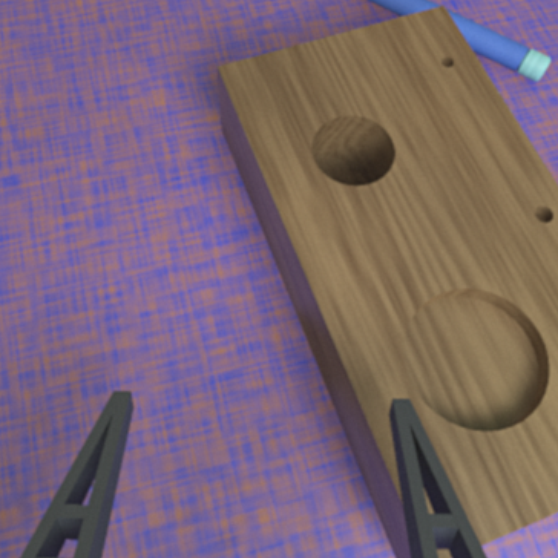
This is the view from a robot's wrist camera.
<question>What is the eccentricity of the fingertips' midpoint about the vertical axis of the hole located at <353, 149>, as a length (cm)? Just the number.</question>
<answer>8.3</answer>
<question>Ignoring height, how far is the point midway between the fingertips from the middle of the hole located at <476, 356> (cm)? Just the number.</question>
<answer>5.8</answer>
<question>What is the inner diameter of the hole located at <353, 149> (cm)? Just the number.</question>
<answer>2.5</answer>
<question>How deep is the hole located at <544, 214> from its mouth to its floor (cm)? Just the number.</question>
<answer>0.4</answer>
